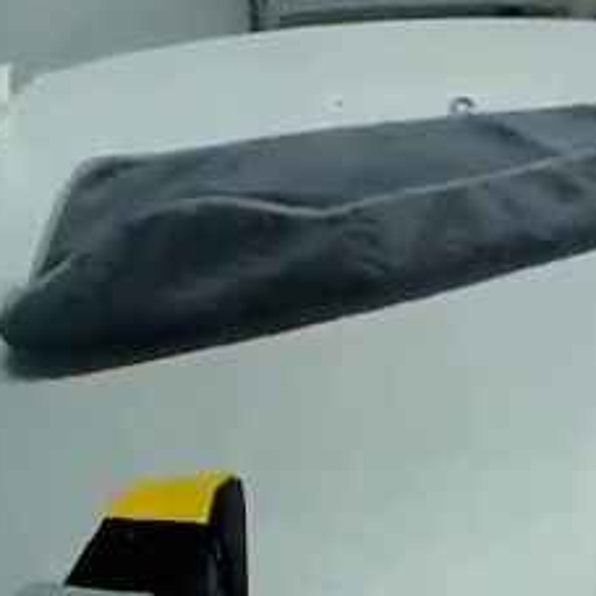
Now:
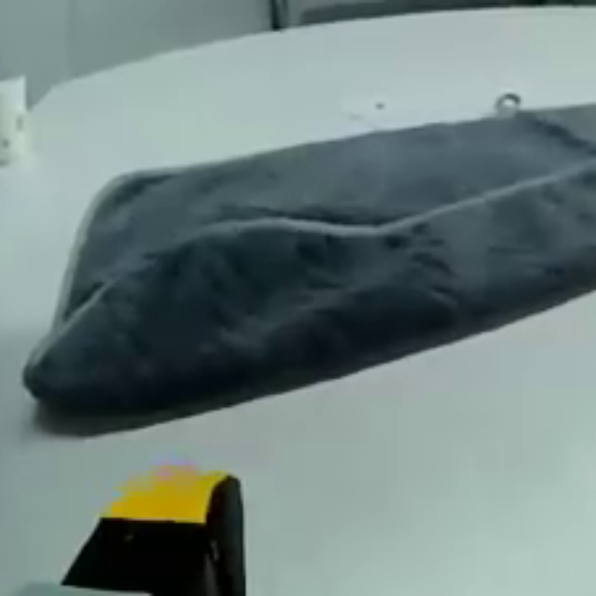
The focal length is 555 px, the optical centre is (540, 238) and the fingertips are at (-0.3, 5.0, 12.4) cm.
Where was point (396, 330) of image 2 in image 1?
[331, 295]
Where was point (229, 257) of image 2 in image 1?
[190, 228]
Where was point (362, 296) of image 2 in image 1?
[302, 265]
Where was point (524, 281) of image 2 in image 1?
[451, 258]
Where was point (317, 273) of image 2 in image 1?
[265, 245]
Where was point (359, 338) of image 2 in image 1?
[296, 300]
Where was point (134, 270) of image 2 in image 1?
[105, 238]
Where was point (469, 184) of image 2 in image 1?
[413, 176]
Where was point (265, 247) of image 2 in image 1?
[221, 220]
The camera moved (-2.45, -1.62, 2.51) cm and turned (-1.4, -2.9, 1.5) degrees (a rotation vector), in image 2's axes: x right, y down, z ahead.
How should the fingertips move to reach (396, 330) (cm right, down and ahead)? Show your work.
In image 1: (331, 295)
Lens distortion: small
Without the rotation = (331, 295) rotated by (1.4, 2.9, -1.5) degrees = (364, 285)
Shift in y = 285 − 330 = -45 px
Pixels from centre = 285 − 238 = 47 px
Depth = (focal length × move down − pixels from centre × move ahead) ÷ shift = (555 × (-1.62) − 47 × 2.51) ÷ (-45) = (-899.1 − 117.97) ÷ (-45) = -1017.07 ÷ (-45) = 22.6 cm
Right of the camera ≈ -6.1 cm
Down from the camera ≈ 3.9 cm
From the fingertips = (right, down, depth) − fingertips = (-6.1, 3.9, 22.6) − (-0.3, 5.0, 12.4) = (-5.8, -1.1, 10.2) cm
Would the fingertips close on that exact spot? no
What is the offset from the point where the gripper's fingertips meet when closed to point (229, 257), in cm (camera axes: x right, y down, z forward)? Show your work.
In image 1: (190, 228)
Lens distortion: too large to triangulate
Depth ≈ 22.9 cm
Right of the camera ≈ -14.5 cm
Down from the camera ≈ 0.9 cm
From the fingertips = (right, down, depth) − fingertips = (-14.5, 0.9, 22.9) − (-0.3, 5.0, 12.4) = (-14.2, -4.1, 10.5) cm
Would the fingertips close on that exact spot? no
